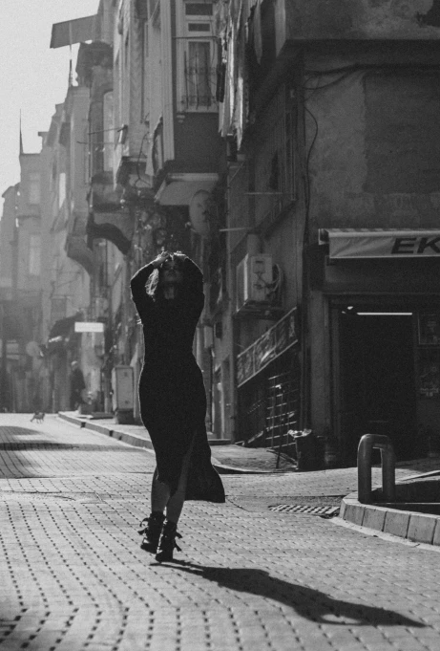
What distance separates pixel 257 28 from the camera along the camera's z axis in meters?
20.8

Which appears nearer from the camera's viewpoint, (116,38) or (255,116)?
(255,116)

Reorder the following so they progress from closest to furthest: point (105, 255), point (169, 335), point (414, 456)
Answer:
point (169, 335) → point (414, 456) → point (105, 255)

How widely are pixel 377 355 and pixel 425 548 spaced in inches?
408

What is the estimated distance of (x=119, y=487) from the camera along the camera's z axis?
1402 centimetres

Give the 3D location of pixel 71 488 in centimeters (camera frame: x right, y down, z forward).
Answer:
(-150, 165, 1365)

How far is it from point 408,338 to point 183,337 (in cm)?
1173

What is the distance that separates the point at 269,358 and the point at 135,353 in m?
20.7

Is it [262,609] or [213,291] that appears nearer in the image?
[262,609]

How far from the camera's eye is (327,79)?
1964 centimetres

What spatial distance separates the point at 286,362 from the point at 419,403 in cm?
229

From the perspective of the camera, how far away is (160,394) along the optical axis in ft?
25.8

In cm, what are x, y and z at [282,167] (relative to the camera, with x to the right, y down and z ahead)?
(98, -249, 2136)

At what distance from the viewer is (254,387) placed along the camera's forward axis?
23.8m

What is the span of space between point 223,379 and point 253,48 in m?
8.12

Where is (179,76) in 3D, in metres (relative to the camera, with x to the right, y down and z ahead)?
(-0.77, -4.78, 25.97)

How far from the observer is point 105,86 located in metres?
46.7

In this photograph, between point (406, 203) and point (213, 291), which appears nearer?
point (406, 203)

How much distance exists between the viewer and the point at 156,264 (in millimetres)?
7969

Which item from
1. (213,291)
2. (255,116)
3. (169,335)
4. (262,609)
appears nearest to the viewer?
(262,609)

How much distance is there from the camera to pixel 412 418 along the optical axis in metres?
19.2

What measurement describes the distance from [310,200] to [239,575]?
1270 cm

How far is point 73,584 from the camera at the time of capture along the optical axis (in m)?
6.59
